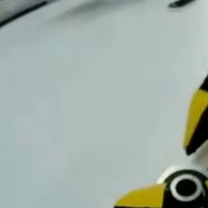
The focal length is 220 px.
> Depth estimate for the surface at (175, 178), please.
4.6 inches.
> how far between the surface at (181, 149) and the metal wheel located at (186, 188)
2.1 inches.
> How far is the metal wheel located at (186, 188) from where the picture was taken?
4.5 inches.
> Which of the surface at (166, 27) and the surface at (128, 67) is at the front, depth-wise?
The surface at (128, 67).
